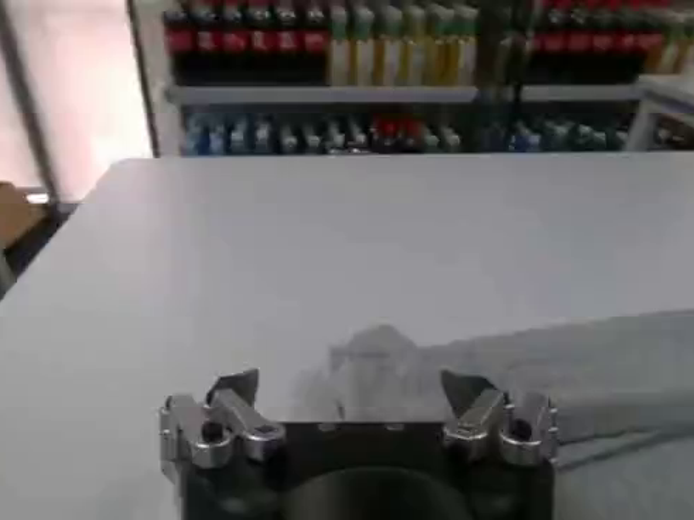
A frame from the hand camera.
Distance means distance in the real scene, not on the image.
For the log: distance between the point at (663, 126) and the point at (334, 174)?
=> 4.7 feet
For the log: distance between the point at (691, 435) and the point at (416, 133)?
=> 4.1 feet
For the log: distance between the point at (122, 58) and the point at (335, 353)?
=> 6.0 feet
I want to know how far the point at (663, 126) is from the camera.
=> 5.0 feet
How far does the point at (414, 140) lie from the point of view of this shot?
=> 4.7 feet
Farther one, the point at (335, 353) or the point at (334, 174)?
=> the point at (334, 174)
